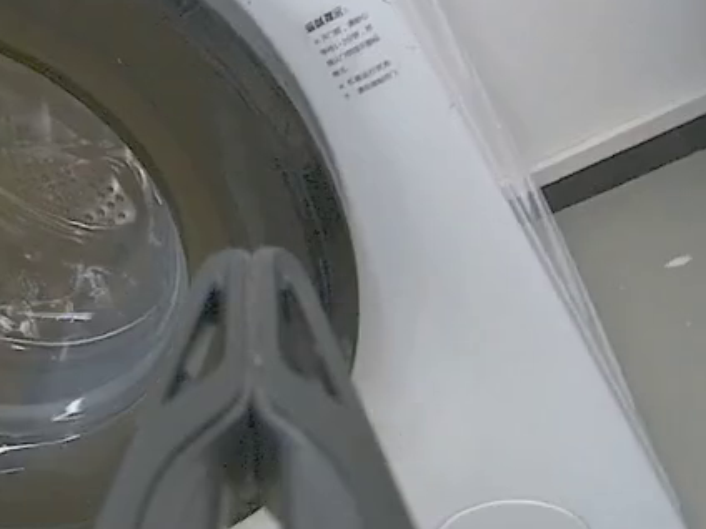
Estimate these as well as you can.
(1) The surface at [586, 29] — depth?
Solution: It's 898 mm away.
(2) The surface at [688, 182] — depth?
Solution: It's 968 mm away.
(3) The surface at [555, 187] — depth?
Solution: It's 1009 mm away.
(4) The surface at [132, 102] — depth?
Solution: It's 382 mm away.
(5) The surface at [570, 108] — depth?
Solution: It's 951 mm away.
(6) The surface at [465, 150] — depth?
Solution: It's 430 mm away.
